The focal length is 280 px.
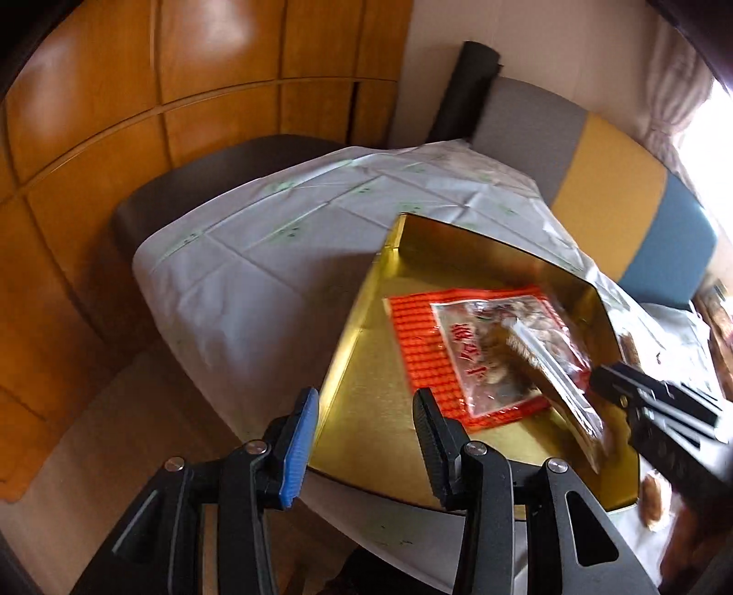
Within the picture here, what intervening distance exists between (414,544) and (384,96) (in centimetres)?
147.9

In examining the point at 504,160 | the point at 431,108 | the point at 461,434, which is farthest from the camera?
the point at 431,108

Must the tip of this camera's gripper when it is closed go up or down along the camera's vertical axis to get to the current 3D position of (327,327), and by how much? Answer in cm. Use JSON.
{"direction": "up", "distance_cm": 2.8}

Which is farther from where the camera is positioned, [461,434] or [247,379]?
[247,379]

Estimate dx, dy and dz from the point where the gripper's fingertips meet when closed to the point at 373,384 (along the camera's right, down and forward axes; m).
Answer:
(0.007, 0.016, 0.088)

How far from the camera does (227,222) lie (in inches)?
13.32

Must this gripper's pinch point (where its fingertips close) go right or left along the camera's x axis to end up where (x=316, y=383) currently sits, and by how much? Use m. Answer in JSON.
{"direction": "left", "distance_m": 0.038}

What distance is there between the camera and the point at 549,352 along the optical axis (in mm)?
234

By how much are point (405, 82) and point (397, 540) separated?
1.598m

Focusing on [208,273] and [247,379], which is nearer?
[247,379]

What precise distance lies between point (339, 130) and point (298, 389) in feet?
3.605

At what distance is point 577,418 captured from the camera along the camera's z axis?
176 millimetres

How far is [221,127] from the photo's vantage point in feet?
1.830

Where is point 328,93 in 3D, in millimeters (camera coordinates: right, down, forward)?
(-131, -819, 768)

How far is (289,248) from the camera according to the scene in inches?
12.40

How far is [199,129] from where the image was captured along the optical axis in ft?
1.657

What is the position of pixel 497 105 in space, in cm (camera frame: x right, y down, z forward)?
(47.9, -77.5, 71.0)

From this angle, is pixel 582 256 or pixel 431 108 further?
pixel 431 108

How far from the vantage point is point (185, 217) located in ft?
1.127

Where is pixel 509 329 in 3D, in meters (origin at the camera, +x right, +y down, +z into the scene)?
(0.133, 0.008, 0.234)

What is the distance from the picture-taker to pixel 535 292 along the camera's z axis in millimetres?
289

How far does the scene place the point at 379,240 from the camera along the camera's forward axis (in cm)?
34.3

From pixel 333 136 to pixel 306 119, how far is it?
181 mm

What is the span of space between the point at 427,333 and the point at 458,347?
0.100 feet

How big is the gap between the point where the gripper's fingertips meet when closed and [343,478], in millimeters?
85

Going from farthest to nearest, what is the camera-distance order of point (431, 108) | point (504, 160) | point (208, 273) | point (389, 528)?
point (431, 108) > point (504, 160) > point (208, 273) > point (389, 528)

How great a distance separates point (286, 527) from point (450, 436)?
0.743m
